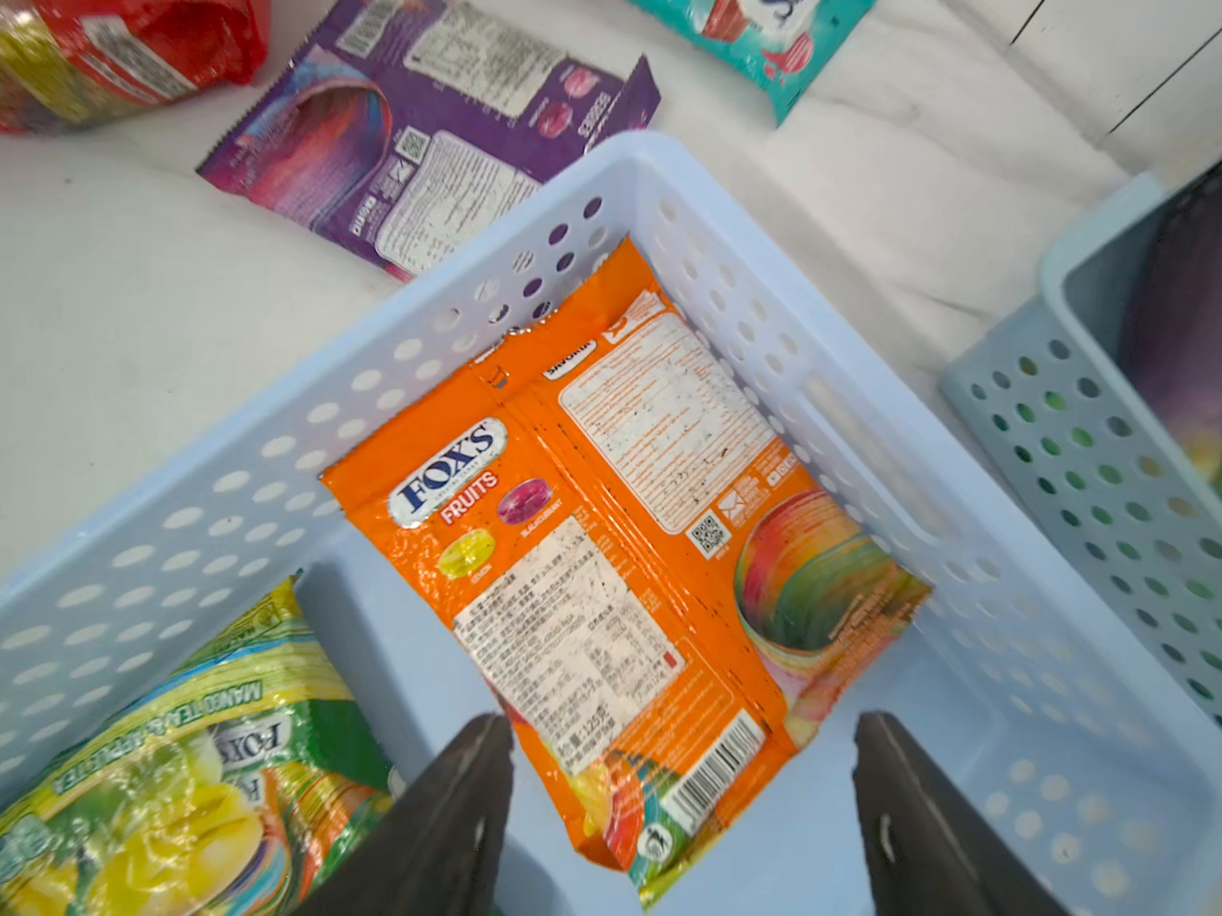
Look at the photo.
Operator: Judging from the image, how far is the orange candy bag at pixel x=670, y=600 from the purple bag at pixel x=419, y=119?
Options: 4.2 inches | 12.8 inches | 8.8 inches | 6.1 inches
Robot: 8.8 inches
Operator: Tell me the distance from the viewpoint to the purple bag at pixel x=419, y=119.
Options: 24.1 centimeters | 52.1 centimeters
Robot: 24.1 centimeters
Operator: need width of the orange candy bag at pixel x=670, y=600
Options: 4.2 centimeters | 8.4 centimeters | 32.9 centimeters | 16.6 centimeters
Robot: 16.6 centimeters
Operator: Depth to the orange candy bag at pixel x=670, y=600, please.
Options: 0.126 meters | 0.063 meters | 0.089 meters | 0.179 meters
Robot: 0.179 meters
